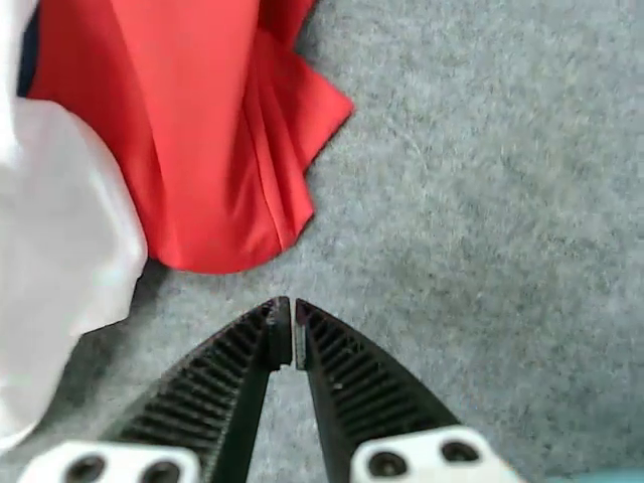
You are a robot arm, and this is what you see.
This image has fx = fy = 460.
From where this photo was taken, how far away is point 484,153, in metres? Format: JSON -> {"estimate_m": 0.217}
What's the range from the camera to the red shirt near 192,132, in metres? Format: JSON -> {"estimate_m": 0.191}
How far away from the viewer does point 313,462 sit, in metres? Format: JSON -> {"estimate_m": 0.209}
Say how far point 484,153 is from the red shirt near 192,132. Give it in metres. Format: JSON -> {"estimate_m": 0.134}
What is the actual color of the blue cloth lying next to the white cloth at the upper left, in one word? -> Red
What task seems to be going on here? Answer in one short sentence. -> A gripper seems to be getting ready to handle pieces of fabric.
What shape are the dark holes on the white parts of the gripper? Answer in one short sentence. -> The dark holes are round.
